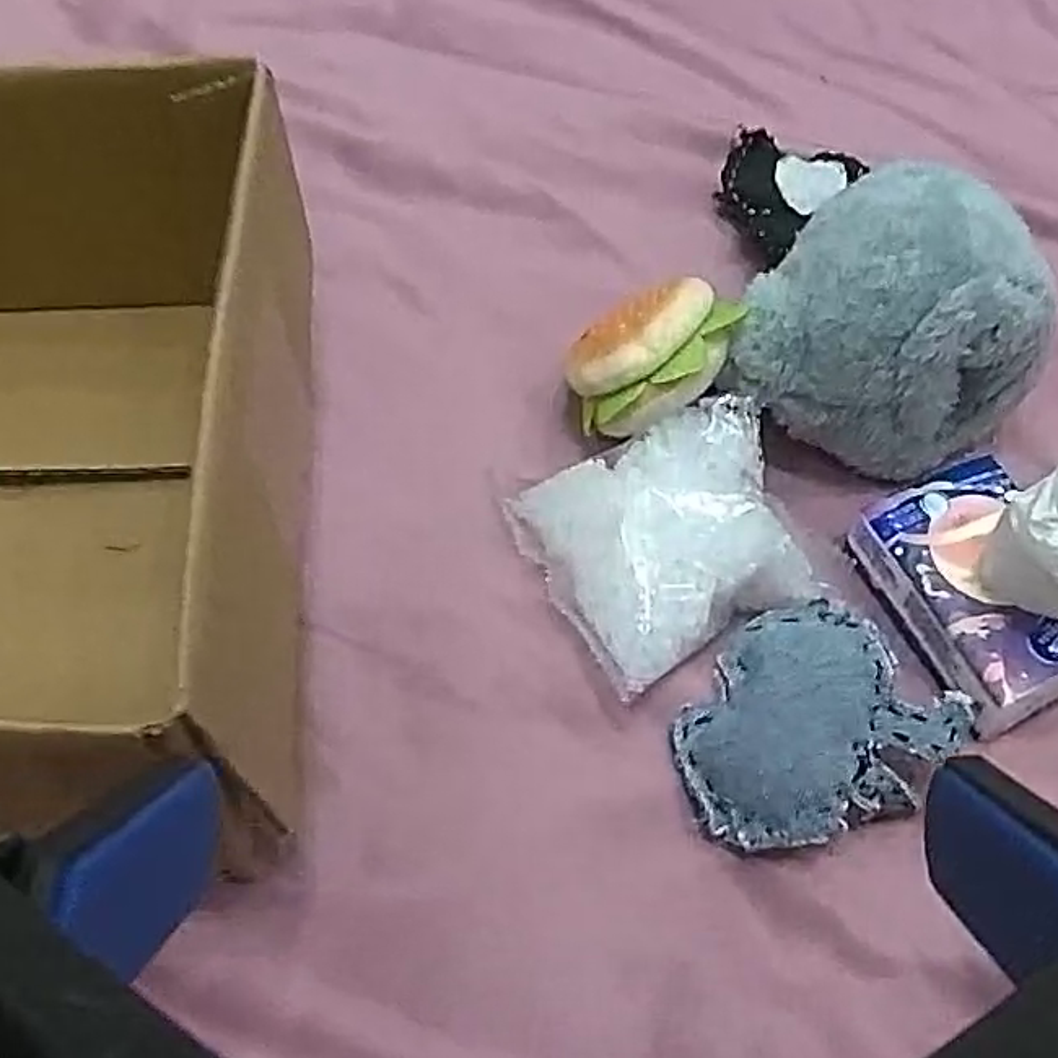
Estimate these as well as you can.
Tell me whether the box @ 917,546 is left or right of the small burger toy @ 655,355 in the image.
right
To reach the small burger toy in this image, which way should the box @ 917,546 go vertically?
up
